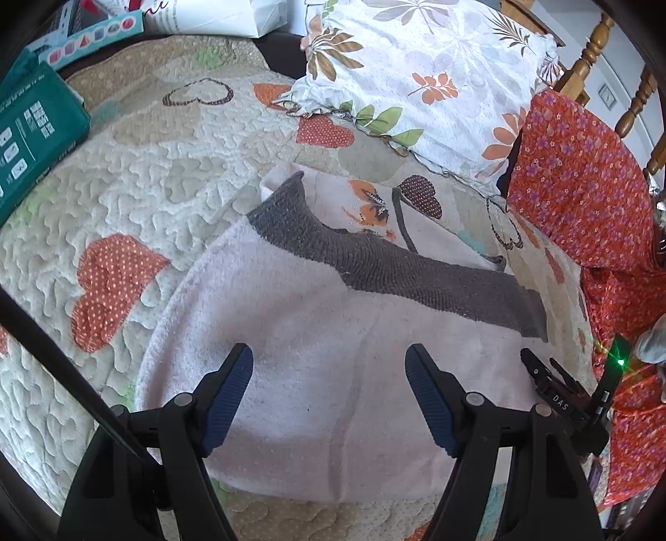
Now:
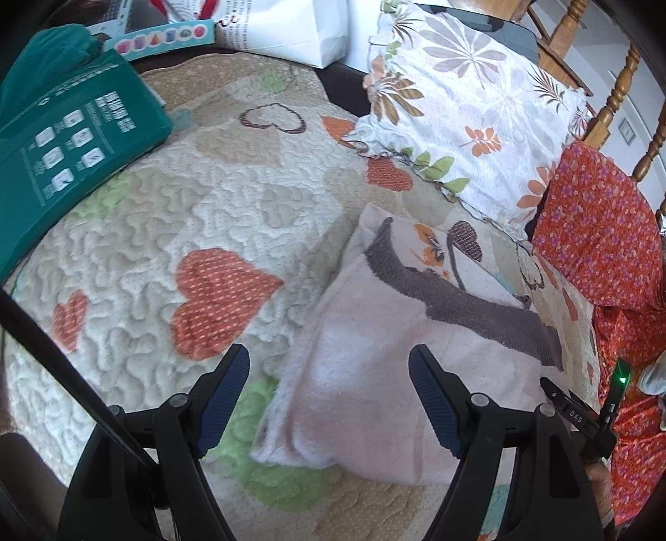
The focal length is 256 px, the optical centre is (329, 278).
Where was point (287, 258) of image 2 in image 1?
[178, 233]
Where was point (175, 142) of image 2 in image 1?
[96, 135]
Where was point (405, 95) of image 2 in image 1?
[342, 49]
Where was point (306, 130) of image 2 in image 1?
[232, 99]
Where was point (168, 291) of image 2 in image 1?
[70, 285]
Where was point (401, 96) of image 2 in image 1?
[338, 50]
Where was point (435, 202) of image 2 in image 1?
[382, 157]
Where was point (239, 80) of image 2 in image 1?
[170, 63]
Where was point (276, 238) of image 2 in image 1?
[175, 214]
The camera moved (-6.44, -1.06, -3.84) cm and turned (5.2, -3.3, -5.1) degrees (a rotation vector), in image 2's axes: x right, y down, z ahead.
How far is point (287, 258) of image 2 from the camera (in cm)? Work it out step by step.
Match in image 1: (178, 233)
Lens distortion: too large to triangulate
Depth by eye ≈ 22.0 cm
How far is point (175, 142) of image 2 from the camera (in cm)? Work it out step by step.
Match in image 1: (96, 135)
Lens distortion: too large to triangulate
Depth by eye ≈ 23.9 cm
